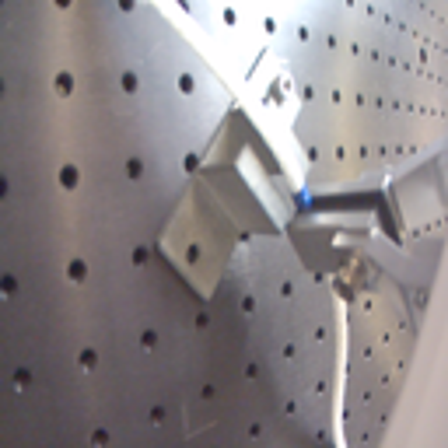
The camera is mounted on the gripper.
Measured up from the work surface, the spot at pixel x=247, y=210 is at 1.8 centimetres.
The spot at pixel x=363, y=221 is 6.5 centimetres above the work surface.
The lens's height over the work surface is 12.6 centimetres.
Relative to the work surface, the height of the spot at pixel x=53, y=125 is 0.0 centimetres.
